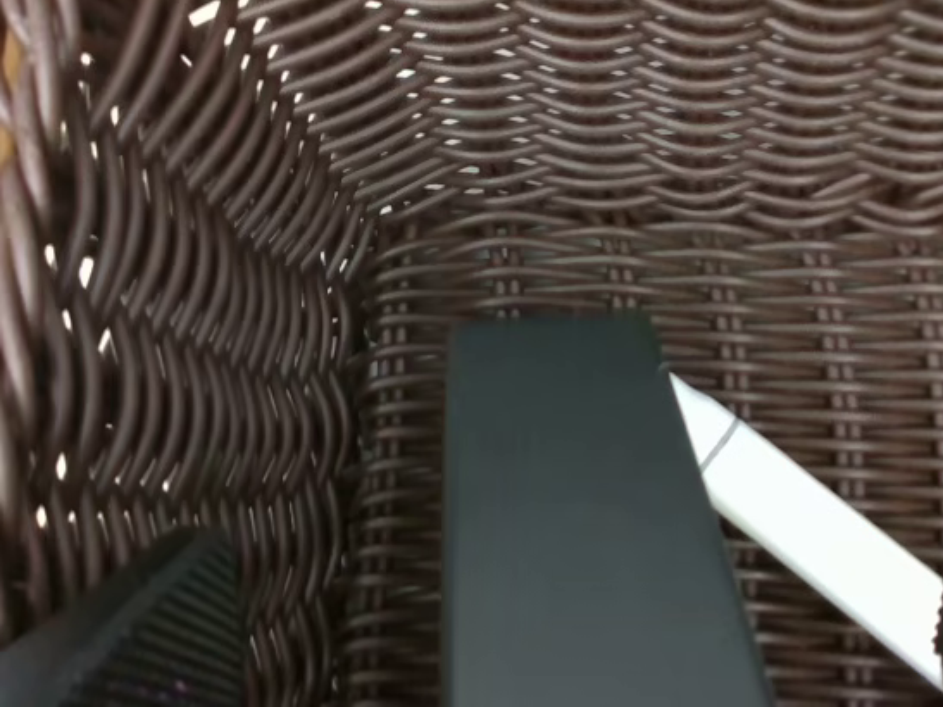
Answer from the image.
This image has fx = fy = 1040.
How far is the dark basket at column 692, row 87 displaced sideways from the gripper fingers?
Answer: Roughly 0.8 inches right.
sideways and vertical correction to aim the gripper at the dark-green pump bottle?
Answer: Approximately 0.0 inches left and 0.1 inches up.
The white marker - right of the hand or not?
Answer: Yes
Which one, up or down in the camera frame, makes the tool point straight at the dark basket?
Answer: Needs to go up.
